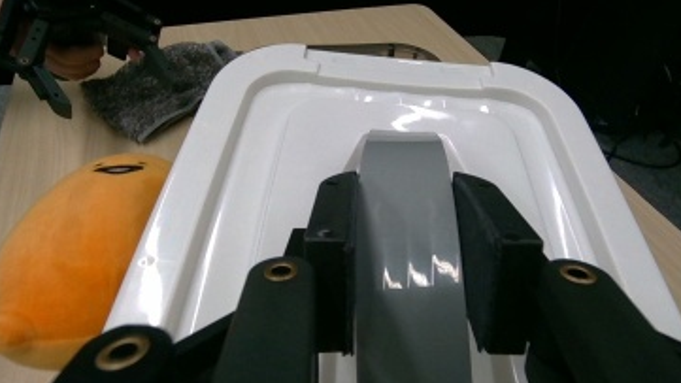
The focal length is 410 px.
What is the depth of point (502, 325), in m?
0.075
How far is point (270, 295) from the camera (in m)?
0.062
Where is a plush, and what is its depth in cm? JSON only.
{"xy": [65, 253], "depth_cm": 21.5}
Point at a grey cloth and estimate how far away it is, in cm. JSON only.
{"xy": [140, 104], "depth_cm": 43.6}
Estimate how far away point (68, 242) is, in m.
0.218
